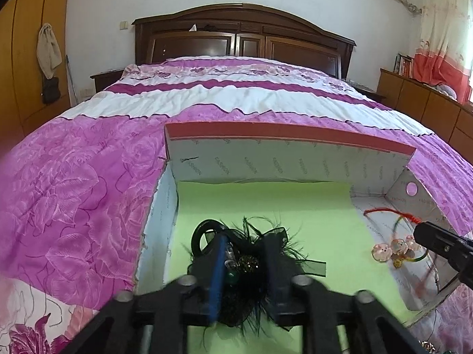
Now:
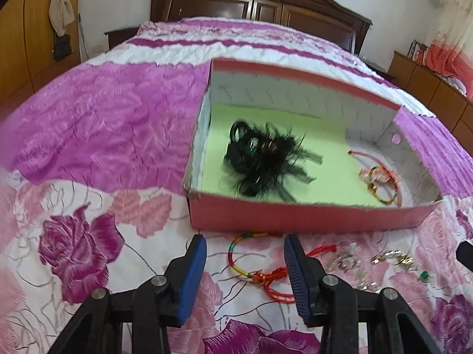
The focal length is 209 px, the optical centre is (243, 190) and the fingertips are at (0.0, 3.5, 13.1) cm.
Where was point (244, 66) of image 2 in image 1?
[211, 129]
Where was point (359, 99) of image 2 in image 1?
[367, 150]
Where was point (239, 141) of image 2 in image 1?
[207, 251]
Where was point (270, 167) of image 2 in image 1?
[250, 294]
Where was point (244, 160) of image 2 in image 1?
[215, 286]
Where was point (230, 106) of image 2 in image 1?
[201, 183]
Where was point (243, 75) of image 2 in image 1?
[211, 141]
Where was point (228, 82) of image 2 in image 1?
[192, 152]
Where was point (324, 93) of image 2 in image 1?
[322, 150]
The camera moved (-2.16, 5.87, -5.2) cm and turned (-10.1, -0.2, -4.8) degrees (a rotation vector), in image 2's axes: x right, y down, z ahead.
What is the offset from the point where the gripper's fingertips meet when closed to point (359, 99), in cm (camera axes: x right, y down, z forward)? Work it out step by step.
Same point in image 1: (367, 150)
Lens distortion: too large to triangulate
Depth by eye ≈ 22.6 cm
Right of the camera ≈ 15.3 cm
Down from the camera ≈ -12.0 cm
From the fingertips = (right, down, depth) - fingertips = (15.3, -12.0, 22.6) - (0.0, 3.5, 13.1) = (15.3, -15.5, 9.5) cm
Between the fingers? no
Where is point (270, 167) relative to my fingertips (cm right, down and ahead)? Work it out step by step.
Same point in image 1: (250, 294)
Lens distortion: too large to triangulate
Depth by eye ≈ 16.8 cm
Right of the camera = (x - centre x) * depth / focal length = (270 - 243) * 16.8 / 209 = 2.2 cm
Down from the camera = (y - centre y) * depth / focal length = (167 - 190) * 16.8 / 209 = -1.8 cm
From the fingertips = (right, down, depth) - fingertips = (2.2, -1.8, 16.8) - (0.0, 3.5, 13.1) = (2.2, -5.3, 3.7) cm
Between the fingers? no
